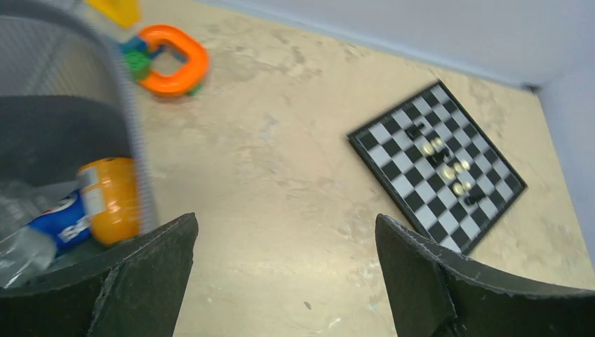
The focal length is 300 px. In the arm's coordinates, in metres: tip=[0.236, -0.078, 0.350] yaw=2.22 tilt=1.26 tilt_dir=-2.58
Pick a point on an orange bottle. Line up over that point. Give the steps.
Orange bottle: at (106, 175)
Where the gripper would land: (232, 274)
Error right in the picture ≈ -0.153 m
Error up in the picture ≈ 0.087 m
Picture right, in the arm's axes = (cos(yaw), sin(yaw)) = (cos(2.22), sin(2.22)) = (-0.605, 0.797)
Picture up, in the arm's axes = (-sin(yaw), cos(yaw)) = (-0.797, -0.605)
Move = error right × picture right + error up × picture up = -0.153 × (-0.605, 0.797) + 0.087 × (-0.797, -0.605) = (0.023, -0.175) m
Target = tip + move = (0.236, -0.078) + (0.023, -0.175) = (0.259, -0.253) m
Length of the move = √(0.023² + (-0.175)²) = 0.177 m
Already lined up (within 0.02 m)? 0.177 ≥ 0.02, so no
